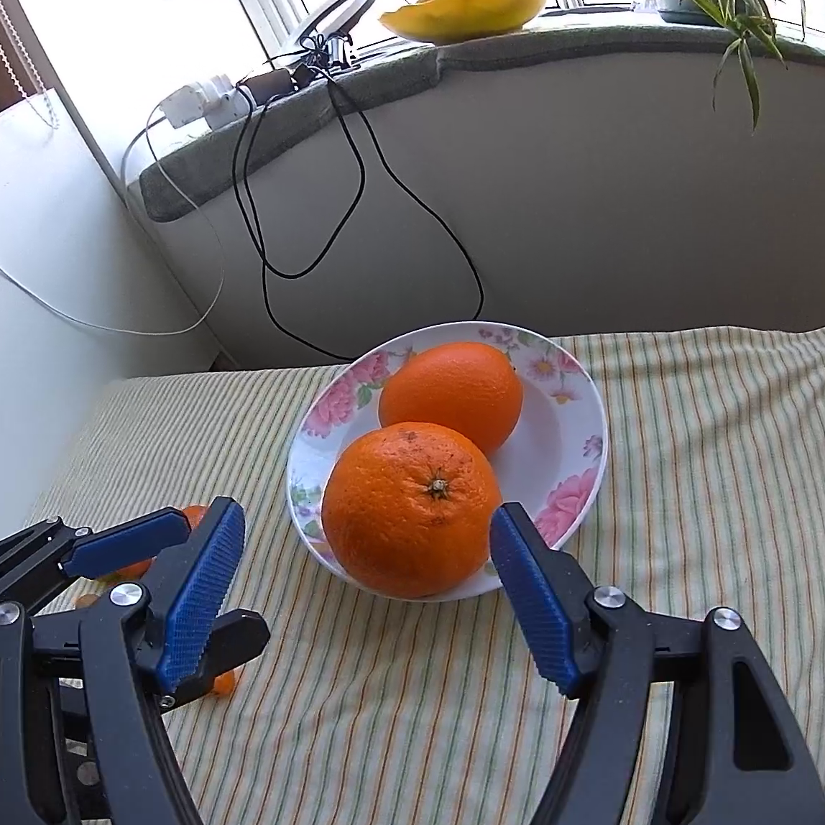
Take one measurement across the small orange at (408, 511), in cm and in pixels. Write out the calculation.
Real size ≈ 7.2 cm
Edges: (389, 594), (430, 423)
Size in the image = √((430 - 389)² + (594 - 423)²) = 176 px
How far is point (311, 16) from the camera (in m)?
0.68
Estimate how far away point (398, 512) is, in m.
0.15
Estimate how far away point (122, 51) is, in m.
0.46
